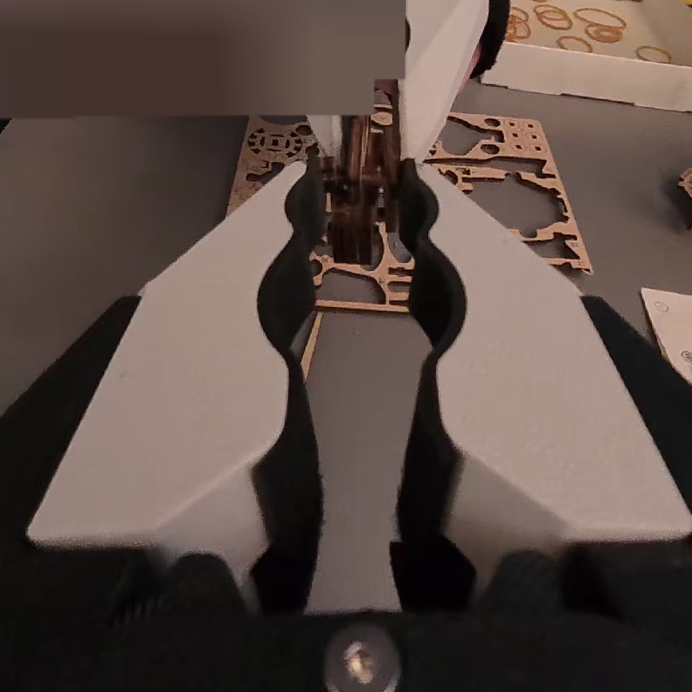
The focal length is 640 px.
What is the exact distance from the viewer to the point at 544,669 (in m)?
0.06

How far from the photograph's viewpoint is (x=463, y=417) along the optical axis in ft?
0.26

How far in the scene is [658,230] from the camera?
1.120ft

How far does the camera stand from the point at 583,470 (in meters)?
0.07

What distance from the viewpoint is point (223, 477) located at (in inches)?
2.89

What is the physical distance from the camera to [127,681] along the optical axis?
56 mm

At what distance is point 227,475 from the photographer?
73 mm

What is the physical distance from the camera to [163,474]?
0.07 m

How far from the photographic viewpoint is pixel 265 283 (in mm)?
97
